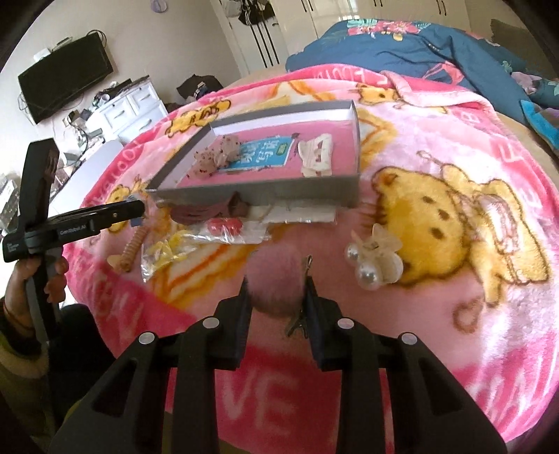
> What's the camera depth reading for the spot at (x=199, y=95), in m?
1.754 metres
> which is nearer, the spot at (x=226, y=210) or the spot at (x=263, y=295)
The spot at (x=263, y=295)
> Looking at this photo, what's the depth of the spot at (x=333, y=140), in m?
0.293 metres
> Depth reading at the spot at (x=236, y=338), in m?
0.070 metres
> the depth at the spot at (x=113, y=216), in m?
0.167 metres
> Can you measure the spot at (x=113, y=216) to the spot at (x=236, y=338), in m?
0.185 metres
